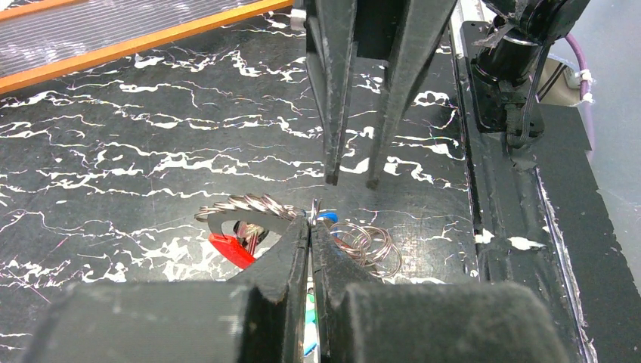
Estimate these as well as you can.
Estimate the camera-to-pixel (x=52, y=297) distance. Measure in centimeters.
Approximately 28.3 cm.
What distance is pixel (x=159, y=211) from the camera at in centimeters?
Approximately 32.4 cm.
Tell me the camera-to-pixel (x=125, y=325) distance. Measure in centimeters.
Approximately 3.0 cm.
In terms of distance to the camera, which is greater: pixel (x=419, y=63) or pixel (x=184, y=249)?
Pixel (x=184, y=249).
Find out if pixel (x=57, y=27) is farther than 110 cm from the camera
No.
